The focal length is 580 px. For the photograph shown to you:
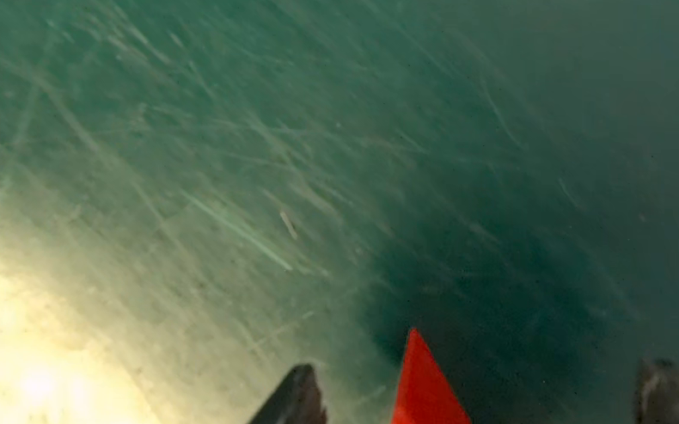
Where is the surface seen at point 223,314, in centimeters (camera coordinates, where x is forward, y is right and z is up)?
(12.7, -2.1, -1.7)

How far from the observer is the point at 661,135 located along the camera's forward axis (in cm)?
10.9

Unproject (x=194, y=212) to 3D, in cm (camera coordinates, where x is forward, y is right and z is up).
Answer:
(12.5, -2.7, 0.1)

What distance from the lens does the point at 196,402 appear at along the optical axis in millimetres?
130

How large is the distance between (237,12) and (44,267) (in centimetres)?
5.9

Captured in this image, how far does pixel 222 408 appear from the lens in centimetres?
12.9

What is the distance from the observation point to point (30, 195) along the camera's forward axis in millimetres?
130

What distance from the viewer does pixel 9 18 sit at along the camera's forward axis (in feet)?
0.415

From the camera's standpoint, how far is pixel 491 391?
12.0 cm

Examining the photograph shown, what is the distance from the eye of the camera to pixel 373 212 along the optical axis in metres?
0.120

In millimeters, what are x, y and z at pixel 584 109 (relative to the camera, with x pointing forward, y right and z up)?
(111, 50, 19)

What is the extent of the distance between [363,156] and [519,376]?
0.052 metres

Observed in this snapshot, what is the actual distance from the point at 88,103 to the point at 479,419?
97 millimetres

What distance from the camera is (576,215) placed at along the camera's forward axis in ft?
0.371

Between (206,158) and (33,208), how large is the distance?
34 mm

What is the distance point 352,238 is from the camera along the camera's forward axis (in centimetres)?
12.1

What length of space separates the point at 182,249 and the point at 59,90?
0.038m
